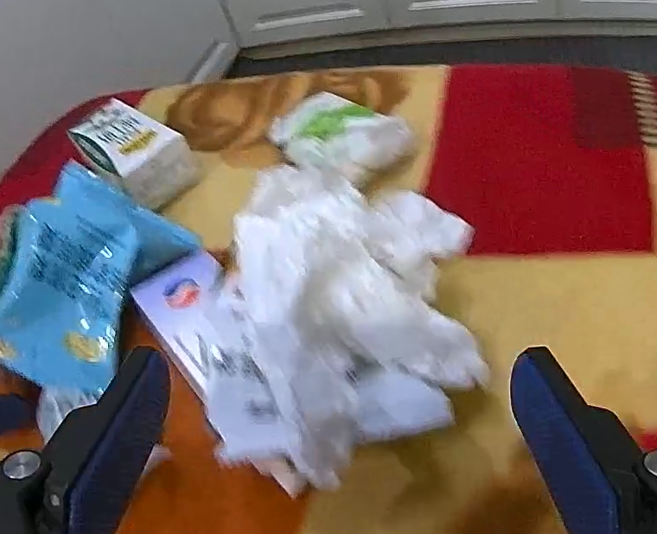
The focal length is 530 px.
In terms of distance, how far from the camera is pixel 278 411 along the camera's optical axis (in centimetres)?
16.8

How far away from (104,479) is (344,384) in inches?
3.88

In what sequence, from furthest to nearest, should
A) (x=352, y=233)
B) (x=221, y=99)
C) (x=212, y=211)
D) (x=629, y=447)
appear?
(x=221, y=99) → (x=212, y=211) → (x=352, y=233) → (x=629, y=447)

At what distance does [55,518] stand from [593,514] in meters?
0.083

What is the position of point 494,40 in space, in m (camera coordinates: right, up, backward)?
(0.444, 0.598, -1.282)

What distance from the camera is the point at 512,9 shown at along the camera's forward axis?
1198mm

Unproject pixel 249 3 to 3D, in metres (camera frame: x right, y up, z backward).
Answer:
(-0.226, 0.738, -1.359)

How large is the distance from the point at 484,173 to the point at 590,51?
1160 millimetres

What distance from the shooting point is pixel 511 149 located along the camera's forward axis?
0.282m

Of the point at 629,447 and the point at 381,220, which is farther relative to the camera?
the point at 381,220

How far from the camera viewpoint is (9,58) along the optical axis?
2.378 ft

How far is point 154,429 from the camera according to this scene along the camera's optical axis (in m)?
0.103

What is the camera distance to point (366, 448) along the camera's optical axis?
0.664 ft

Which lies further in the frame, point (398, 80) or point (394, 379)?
point (398, 80)

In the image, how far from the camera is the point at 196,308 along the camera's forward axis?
243mm

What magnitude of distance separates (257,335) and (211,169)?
197 mm

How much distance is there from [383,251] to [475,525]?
111 mm

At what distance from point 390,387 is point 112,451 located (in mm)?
107

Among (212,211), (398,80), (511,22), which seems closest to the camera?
(212,211)

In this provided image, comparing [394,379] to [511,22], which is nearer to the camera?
[394,379]

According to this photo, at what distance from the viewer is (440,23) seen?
128.4 cm

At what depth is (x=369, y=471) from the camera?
196 millimetres

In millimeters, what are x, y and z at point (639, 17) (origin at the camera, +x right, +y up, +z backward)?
(809, 625, -1098)
